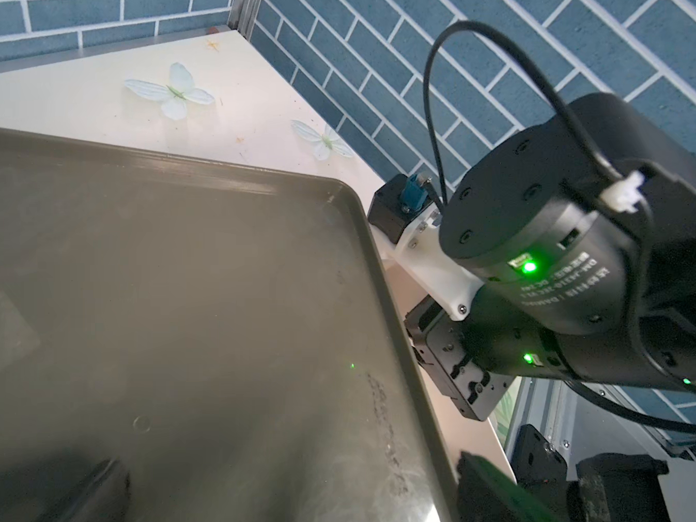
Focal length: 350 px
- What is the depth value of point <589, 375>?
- ~18 centimeters.
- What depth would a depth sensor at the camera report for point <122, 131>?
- ~37 centimeters.
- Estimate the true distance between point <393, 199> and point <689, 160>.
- ~13 centimeters.
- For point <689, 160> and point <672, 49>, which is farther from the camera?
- Point <672, 49>.
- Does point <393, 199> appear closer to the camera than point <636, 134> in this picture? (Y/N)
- N.
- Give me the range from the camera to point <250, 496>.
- ~10 centimeters.
